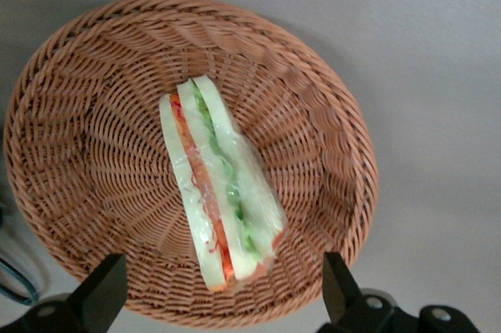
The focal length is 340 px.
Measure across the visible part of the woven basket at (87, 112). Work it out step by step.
True span ~ 28.7 cm
Opposite edges: (26, 64), (356, 256)
Apparent span = sqrt((356 - 26)**2 + (256 - 64)**2) = 382 px
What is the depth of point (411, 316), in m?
0.108
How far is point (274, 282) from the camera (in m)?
0.316
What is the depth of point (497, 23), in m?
0.257
